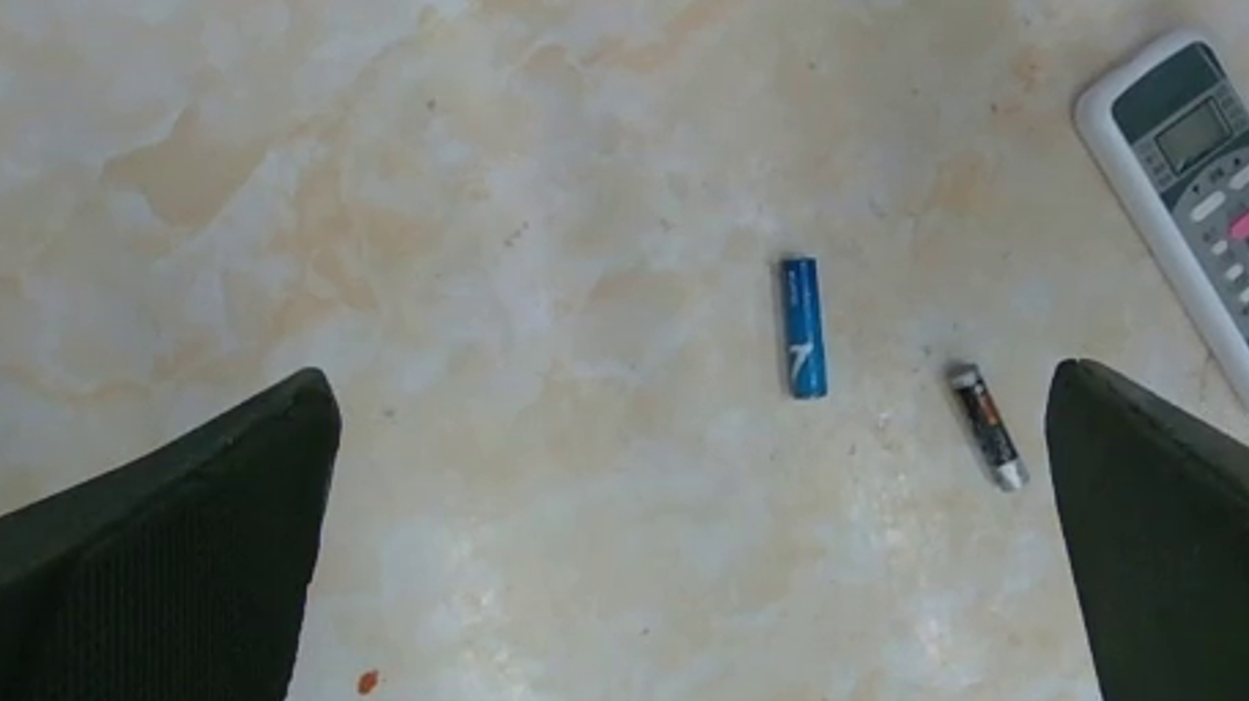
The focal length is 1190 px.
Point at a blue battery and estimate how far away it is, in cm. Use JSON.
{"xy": [803, 308], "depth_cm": 35.9}
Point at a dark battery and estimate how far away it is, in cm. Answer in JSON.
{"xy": [990, 431], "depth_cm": 37.3}
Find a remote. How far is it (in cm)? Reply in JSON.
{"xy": [1190, 162], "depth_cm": 38.8}
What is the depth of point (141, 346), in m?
0.319
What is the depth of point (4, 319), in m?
0.311
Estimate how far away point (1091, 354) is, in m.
0.393
